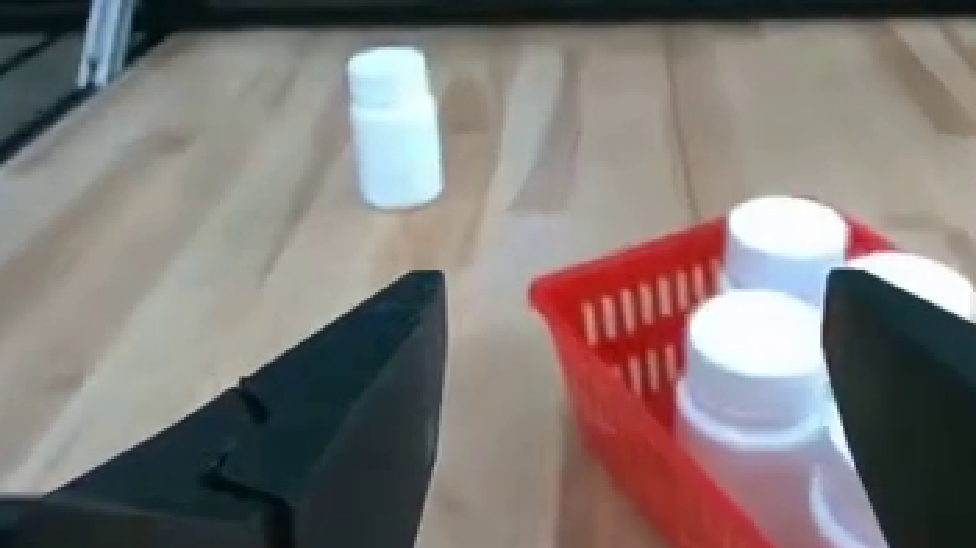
<question>Exercise: find the lateral displacement from the fingertips to the bottle near <393, 112>.
[A] 9.2 centimeters right [B] 9.2 centimeters left</question>
<answer>B</answer>
<question>Measured only along the gripper's pointing direction, how far away from the fingertips is the bottle near <393, 112>?
[A] 30.2 centimeters [B] 52.3 centimeters</question>
<answer>A</answer>
<question>How far forward, along the gripper's axis, is the red basket near <615, 304> from the tips of the jaws?
[A] 26.3 centimeters [B] 43.2 centimeters [C] 16.1 centimeters</question>
<answer>C</answer>
